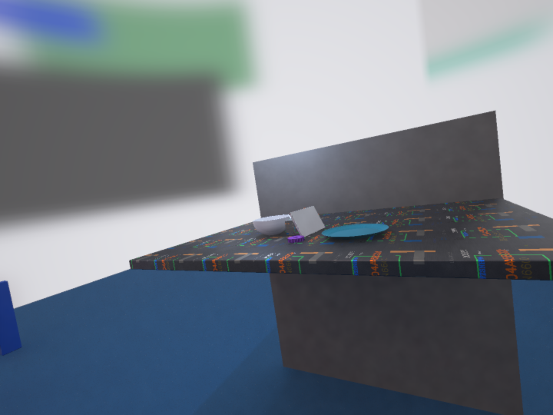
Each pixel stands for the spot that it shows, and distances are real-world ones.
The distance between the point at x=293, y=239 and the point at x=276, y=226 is 15.0 centimeters.
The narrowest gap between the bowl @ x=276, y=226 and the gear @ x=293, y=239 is 10.8 centimeters.
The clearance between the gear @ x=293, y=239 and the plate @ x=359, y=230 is 5.0 centimeters.
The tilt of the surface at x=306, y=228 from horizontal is 67°.
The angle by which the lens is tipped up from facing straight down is 86°.
